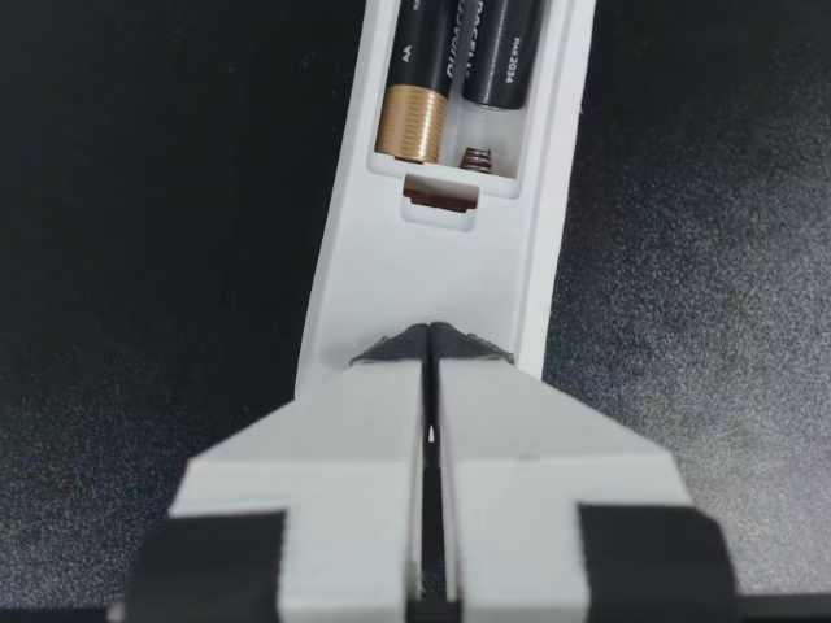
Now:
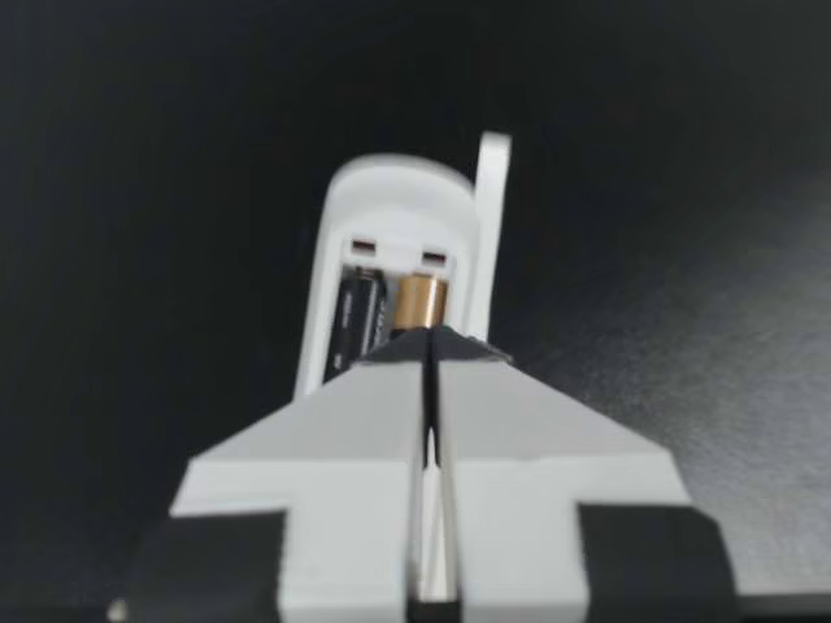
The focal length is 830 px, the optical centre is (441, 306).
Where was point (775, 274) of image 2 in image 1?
out of view
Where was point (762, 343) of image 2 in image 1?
out of view
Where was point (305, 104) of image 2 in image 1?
out of view
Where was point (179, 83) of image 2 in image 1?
out of view
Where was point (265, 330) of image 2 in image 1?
[310, 25]
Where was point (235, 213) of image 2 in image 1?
out of view
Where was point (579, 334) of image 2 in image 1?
[708, 51]
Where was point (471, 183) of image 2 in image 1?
out of view
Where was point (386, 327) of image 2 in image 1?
[469, 16]
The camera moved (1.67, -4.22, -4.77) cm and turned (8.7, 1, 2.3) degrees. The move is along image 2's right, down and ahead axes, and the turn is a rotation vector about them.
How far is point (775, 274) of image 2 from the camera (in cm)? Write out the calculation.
In image 1: out of view, so can't triangulate
Depth ~ 26.8 cm
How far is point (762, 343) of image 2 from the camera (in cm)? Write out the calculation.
In image 1: out of view, so can't triangulate
Depth ~ 26.4 cm
